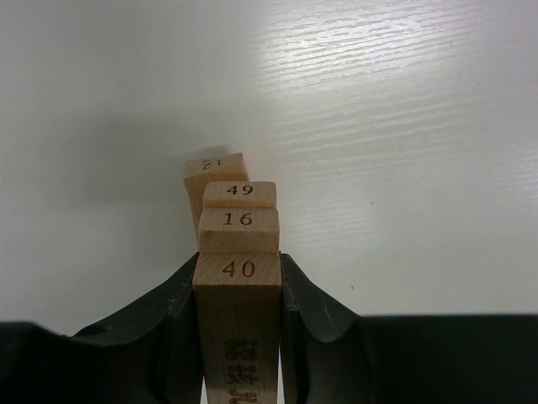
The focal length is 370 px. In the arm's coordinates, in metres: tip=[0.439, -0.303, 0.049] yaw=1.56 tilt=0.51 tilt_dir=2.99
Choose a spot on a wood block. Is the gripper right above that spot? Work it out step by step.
Wood block: pixel (237, 363)
Going straight down, the gripper lands at: (242, 259)
Gap right in the image ≈ -0.004 m
Gap up in the image ≈ -0.018 m
Image right, in the arm's axes = (cos(yaw), sin(yaw)) = (cos(1.56), sin(1.56)) = (0.011, 1.000)
Image up, in the arm's axes = (-sin(yaw), cos(yaw)) = (-1.000, 0.011)
Move = gap right × image right + gap up × image up = -0.004 × (0.011, 1.000) + (-0.018) × (-1.000, 0.011) = (0.018, -0.004) m
Goal = tip + move = (0.439, -0.303) + (0.018, -0.004) = (0.457, -0.307) m
Length of the move = √(0.018² + (-0.004)²) = 0.018 m
Lined up (within 0.02 m)? 0.018 < 0.02, so yes
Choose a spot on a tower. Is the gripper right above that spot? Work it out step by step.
Tower: pixel (239, 216)
Going straight down, the gripper lands at: (242, 259)
Gap right in the image ≈ -0.002 m
Gap up in the image ≈ 0.027 m
Image right, in the arm's axes = (cos(yaw), sin(yaw)) = (cos(1.56), sin(1.56)) = (0.011, 1.000)
Image up, in the arm's axes = (-sin(yaw), cos(yaw)) = (-1.000, 0.011)
Move = gap right × image right + gap up × image up = -0.002 × (0.011, 1.000) + 0.027 × (-1.000, 0.011) = (-0.027, -0.002) m
Goal = tip + move = (0.439, -0.303) + (-0.027, -0.002) = (0.412, -0.305) m
Length of the move = √((-0.027)² + (-0.002)²) = 0.027 m
Lined up (within 0.02 m)? 0.027 ≥ 0.02, so no
